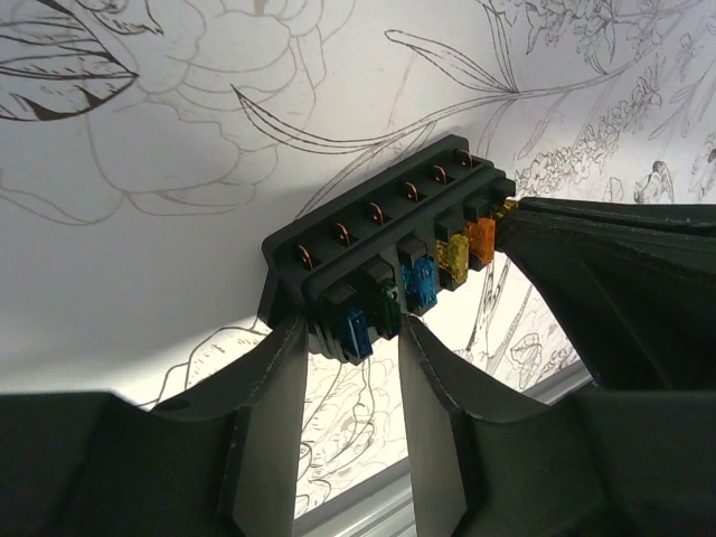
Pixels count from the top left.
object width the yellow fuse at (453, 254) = 1.0cm
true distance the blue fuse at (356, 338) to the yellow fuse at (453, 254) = 4.7cm
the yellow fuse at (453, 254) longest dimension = 1.5cm
